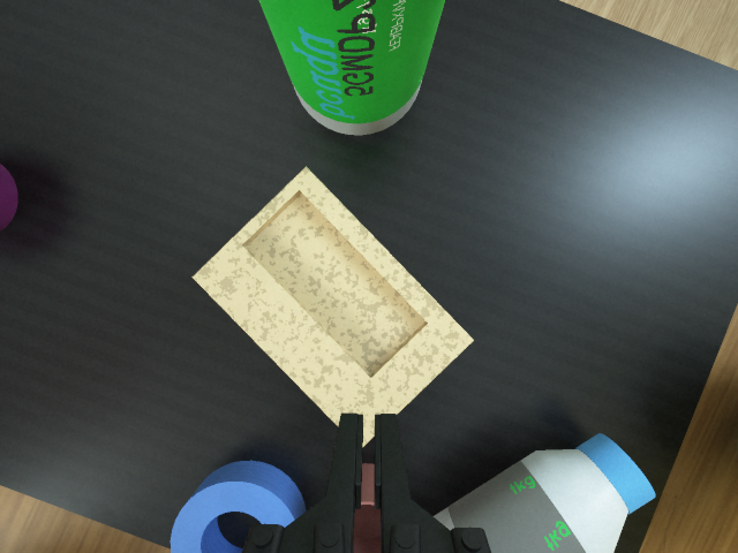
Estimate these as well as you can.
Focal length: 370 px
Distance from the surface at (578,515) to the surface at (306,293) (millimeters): 143
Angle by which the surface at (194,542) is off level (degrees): 1
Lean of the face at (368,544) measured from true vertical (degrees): 5
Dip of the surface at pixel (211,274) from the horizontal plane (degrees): 0
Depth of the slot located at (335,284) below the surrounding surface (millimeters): 6
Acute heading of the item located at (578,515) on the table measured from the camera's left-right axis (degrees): 33
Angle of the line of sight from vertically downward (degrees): 1
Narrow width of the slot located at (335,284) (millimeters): 34
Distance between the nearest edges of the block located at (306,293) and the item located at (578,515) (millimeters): 52
